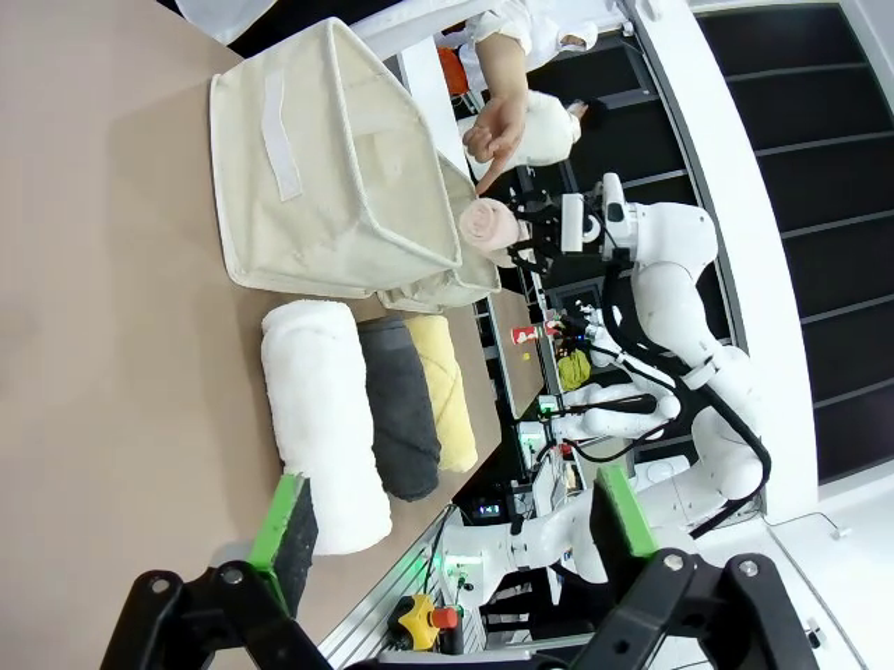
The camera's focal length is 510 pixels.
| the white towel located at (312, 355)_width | 81 millimetres |
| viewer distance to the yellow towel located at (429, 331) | 702 millimetres |
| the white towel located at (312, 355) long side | 207 millimetres |
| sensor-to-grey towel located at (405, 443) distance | 538 millimetres |
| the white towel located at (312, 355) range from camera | 387 millimetres |
